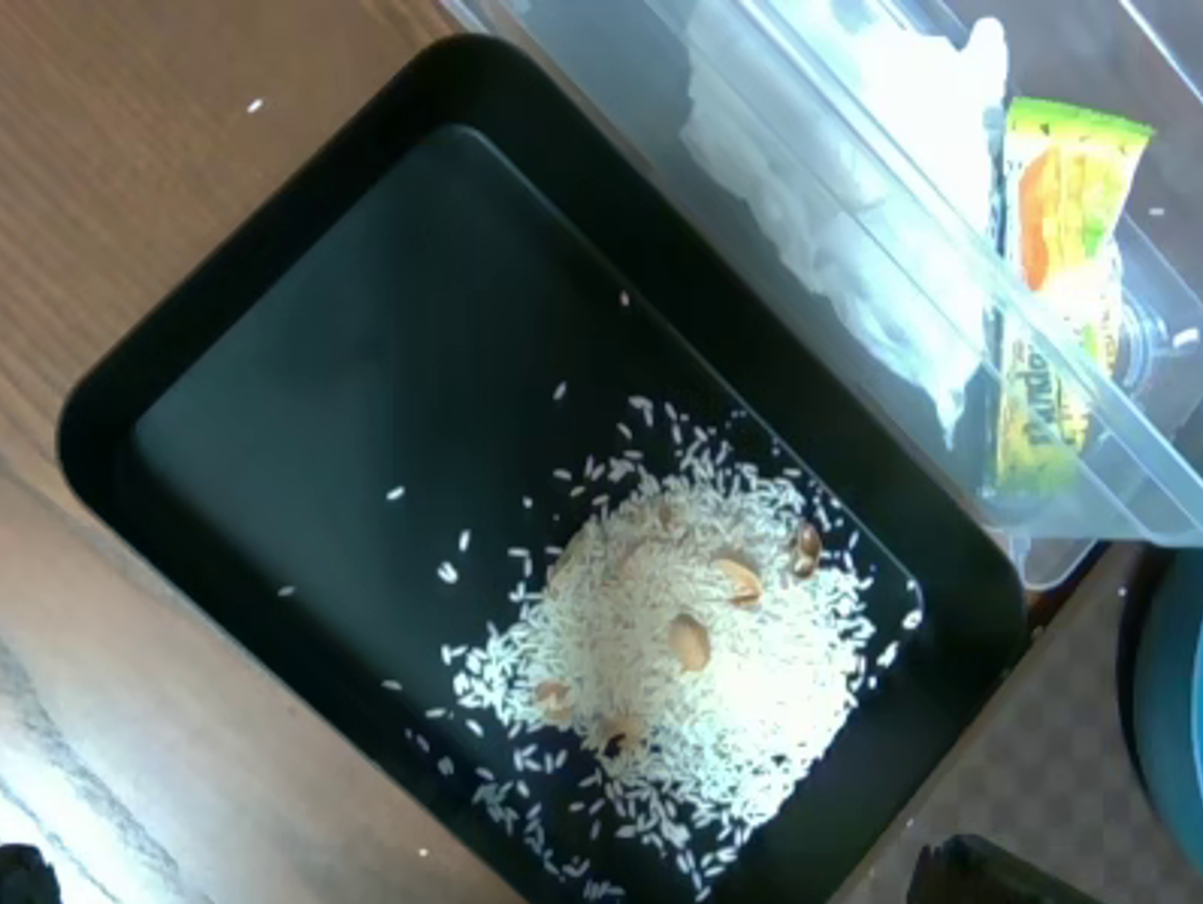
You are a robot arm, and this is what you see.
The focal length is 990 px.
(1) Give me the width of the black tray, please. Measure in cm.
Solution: ~19.4 centimetres
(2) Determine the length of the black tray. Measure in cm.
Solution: ~28.3 centimetres
